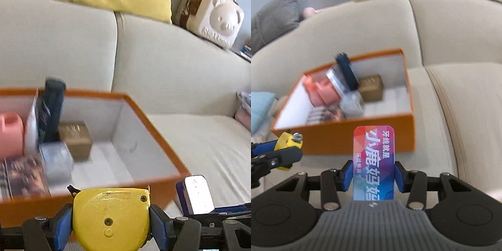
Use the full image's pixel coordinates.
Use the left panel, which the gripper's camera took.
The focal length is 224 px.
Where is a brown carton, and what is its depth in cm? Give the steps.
Pixel: (76, 138)
Endpoints: (68, 123), (85, 160)
Apparent size = sqrt((85 - 68)**2 + (160 - 123)**2) = 41 px
Actual size ~ 7.3 cm
Distance from the camera = focal length * actual size / apparent size = 224 * 7.3 / 41 = 39.9 cm
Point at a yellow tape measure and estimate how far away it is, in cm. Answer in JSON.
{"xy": [110, 220], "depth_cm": 12.0}
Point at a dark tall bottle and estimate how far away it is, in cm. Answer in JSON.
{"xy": [52, 105], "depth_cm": 32.1}
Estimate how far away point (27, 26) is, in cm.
40.8
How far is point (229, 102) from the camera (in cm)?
87.1
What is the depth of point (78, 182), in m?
0.36
